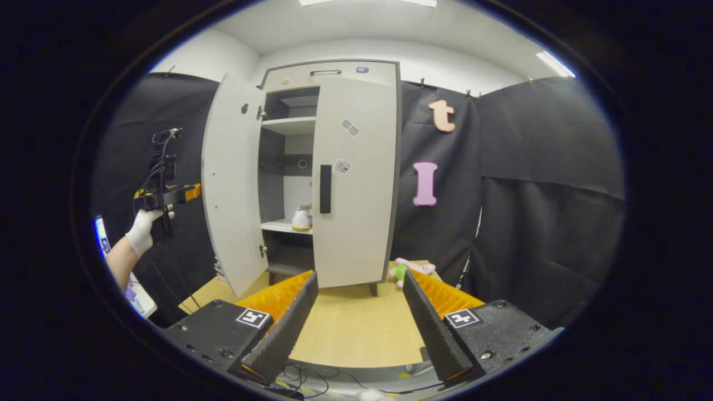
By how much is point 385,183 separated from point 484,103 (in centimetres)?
117.8

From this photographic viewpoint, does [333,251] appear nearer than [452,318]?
No

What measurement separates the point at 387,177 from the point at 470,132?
990mm

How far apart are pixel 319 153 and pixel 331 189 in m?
0.13

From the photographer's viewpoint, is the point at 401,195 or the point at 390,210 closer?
the point at 390,210

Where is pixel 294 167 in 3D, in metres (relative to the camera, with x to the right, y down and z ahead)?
(-0.322, -0.215, 0.851)

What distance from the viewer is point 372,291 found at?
0.69 metres

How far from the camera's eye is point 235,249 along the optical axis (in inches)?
18.05

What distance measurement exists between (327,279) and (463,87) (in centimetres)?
172.0

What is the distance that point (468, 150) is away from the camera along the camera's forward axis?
104.5 cm

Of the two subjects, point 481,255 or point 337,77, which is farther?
point 481,255

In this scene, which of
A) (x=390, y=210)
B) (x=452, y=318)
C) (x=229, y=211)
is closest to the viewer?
(x=452, y=318)

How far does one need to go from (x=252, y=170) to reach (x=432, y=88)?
130.9 centimetres

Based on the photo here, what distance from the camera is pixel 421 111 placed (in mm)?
1012

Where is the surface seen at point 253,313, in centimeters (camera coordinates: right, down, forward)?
(-5.6, 6.6, 6.7)

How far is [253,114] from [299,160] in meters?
0.39

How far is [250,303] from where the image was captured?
0.269 feet

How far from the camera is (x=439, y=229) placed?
3.868ft

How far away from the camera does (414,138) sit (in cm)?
105.6

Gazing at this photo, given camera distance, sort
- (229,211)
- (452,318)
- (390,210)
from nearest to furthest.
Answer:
1. (452,318)
2. (229,211)
3. (390,210)

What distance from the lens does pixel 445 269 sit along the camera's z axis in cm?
125.7

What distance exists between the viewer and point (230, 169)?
423 millimetres

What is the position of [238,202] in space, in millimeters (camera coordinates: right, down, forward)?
(-383, -8, 481)
